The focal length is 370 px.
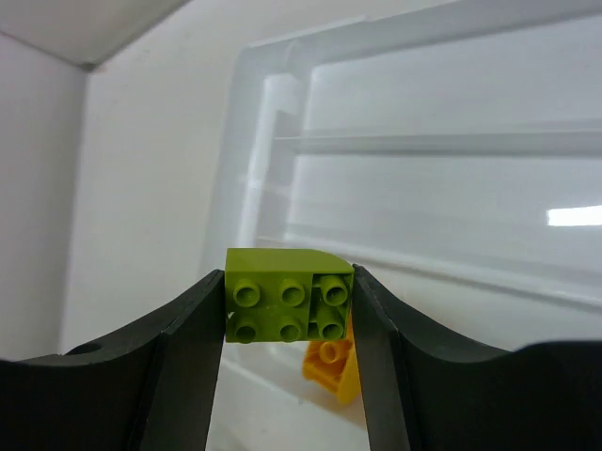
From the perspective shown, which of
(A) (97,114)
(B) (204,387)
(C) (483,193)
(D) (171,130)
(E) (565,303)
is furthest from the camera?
(A) (97,114)

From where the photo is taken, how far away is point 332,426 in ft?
0.905

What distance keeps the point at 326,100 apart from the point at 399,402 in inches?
10.64

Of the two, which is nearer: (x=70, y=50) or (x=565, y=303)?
(x=565, y=303)

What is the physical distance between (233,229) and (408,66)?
0.667 feet

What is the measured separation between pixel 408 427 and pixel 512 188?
0.620ft

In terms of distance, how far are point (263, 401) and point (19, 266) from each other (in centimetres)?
54.0

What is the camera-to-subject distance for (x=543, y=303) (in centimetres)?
20.1

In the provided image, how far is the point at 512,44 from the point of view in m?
0.225

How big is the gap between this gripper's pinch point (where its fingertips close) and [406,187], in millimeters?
141

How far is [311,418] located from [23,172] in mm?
636

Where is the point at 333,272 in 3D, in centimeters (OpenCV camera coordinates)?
(1.1, 1.5, 12.8)

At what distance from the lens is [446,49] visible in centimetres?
24.9

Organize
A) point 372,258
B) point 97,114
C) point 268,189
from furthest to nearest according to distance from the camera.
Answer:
1. point 97,114
2. point 268,189
3. point 372,258

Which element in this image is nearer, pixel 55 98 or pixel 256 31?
pixel 256 31

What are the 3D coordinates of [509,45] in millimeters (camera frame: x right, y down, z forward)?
(127, -112, 225)

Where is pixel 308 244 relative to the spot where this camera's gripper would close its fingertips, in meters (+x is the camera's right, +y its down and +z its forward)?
(0.010, -0.006, 0.153)

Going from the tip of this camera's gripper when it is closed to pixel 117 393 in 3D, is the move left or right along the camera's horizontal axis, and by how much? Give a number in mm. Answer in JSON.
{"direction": "left", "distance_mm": 25}

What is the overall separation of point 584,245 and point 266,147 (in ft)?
0.835

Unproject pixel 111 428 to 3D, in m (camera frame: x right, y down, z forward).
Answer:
(-0.032, 0.034, 0.062)

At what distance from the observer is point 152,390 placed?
0.242 ft

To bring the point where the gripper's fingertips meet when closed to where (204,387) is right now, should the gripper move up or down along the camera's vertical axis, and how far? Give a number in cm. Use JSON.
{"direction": "down", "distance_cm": 2.9}

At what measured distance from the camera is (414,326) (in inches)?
3.39

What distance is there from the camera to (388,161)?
0.268m

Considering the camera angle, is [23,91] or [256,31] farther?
[23,91]

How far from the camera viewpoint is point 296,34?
284 millimetres

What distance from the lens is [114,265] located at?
51.3cm
